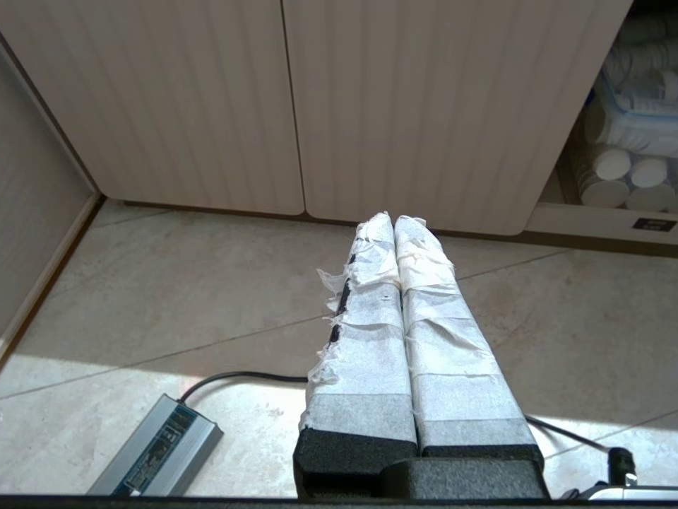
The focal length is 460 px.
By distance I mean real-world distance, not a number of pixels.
distance the point at (x=441, y=208) to the point at (x=123, y=334): 628 mm
camera-to-point at (x=611, y=398) distance: 749 mm
camera-to-point at (x=570, y=305) distance: 861 mm
viewer distance to the point at (x=626, y=326): 830 mm
the point at (x=324, y=162) depth (from camera): 817 mm
Euclidean the point at (x=222, y=147)–the point at (x=570, y=305): 706 mm
Euclidean distance the point at (x=611, y=398) to the point at (x=324, y=162): 631 mm
distance camera to the point at (x=222, y=147): 819 mm
